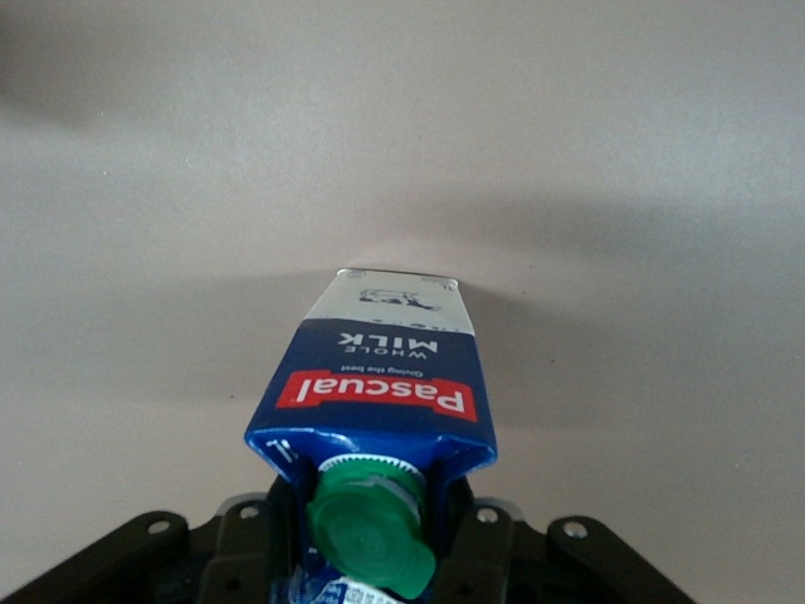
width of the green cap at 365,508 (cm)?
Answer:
2.8 cm
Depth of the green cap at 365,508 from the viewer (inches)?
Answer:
4.6 in
